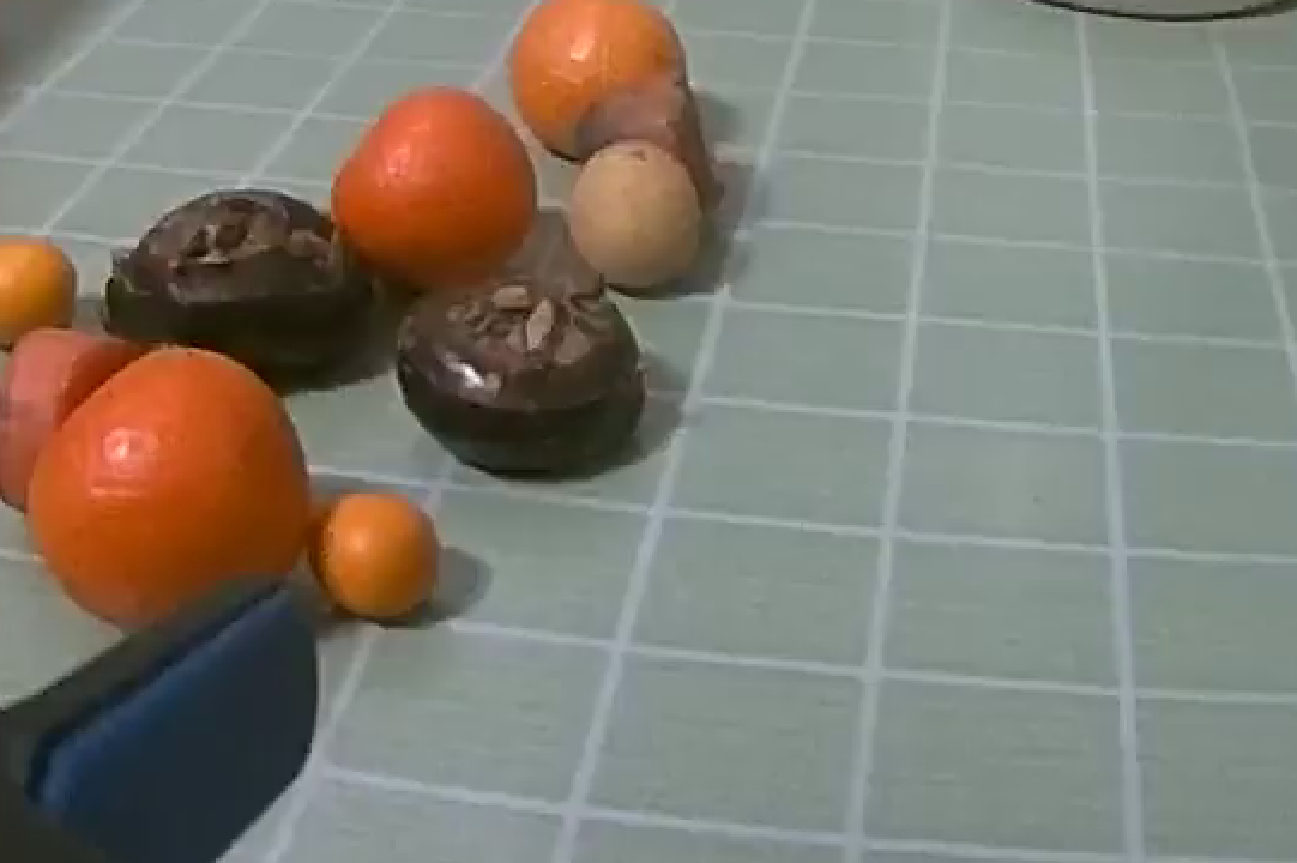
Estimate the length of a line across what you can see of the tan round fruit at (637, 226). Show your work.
Physical size ~ 2.9 cm
Opposite edges: (608, 147), (661, 288)
Apparent size = sqrt((661 - 608)**2 + (288 - 147)**2) = 151 px
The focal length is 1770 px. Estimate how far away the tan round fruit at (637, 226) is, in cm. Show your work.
Distance = focal length * physical size / apparent size = 1770 * 2.9 / 151 = 34.0 cm
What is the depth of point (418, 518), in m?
0.250
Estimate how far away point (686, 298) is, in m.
0.341
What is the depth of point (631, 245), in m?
0.330
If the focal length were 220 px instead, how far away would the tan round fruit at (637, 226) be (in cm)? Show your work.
Distance = focal length * physical size / apparent size = 220 * 2.9 / 151 = 4.2 cm
